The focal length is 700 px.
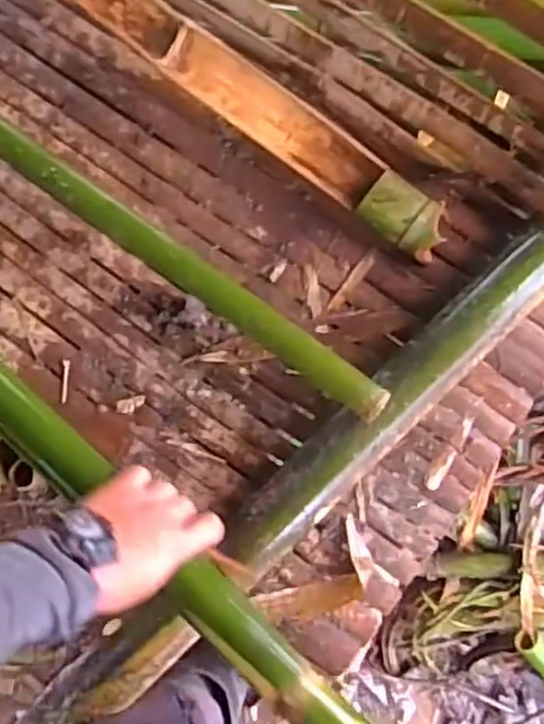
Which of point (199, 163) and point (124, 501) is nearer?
point (124, 501)

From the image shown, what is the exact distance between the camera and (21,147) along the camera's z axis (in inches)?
27.05

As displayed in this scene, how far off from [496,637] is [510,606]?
0.419ft

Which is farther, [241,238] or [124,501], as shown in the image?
[241,238]

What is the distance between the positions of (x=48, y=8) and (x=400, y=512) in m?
0.664

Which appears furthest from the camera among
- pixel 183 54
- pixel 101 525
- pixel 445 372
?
pixel 183 54

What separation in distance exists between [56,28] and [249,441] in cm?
49.8

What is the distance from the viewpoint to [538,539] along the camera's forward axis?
3.584 ft

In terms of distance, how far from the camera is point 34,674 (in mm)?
1205

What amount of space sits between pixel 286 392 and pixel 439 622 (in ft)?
2.062

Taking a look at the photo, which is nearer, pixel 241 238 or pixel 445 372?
pixel 445 372

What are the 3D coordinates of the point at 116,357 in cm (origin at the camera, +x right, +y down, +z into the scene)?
(-16.1, -0.5, 73.2)

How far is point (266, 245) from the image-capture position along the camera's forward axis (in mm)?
735

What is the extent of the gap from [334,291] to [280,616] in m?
0.333

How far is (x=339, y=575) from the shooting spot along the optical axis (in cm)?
70.6

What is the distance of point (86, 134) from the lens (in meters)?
0.759

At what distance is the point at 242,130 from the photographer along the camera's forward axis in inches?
28.35

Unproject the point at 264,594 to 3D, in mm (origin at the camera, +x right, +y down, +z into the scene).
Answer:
(-7, 228, 688)

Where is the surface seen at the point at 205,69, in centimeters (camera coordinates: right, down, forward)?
(-6.8, -30.1, 72.0)

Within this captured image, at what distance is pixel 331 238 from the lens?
736 millimetres

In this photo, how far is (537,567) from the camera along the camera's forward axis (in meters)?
1.045

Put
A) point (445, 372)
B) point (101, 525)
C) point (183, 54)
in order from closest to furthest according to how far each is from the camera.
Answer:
point (101, 525), point (445, 372), point (183, 54)

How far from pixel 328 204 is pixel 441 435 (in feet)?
0.882
